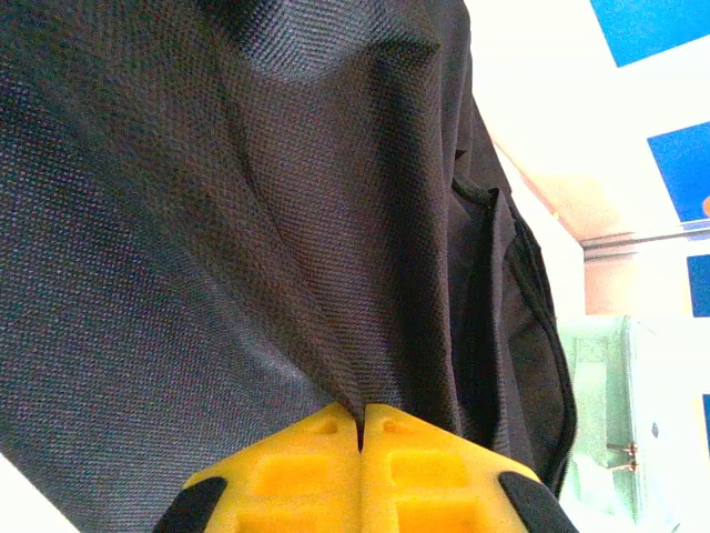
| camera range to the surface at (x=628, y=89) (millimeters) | 433 |
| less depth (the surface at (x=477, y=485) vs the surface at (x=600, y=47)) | surface at (x=477, y=485) |
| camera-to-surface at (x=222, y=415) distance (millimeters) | 125 |
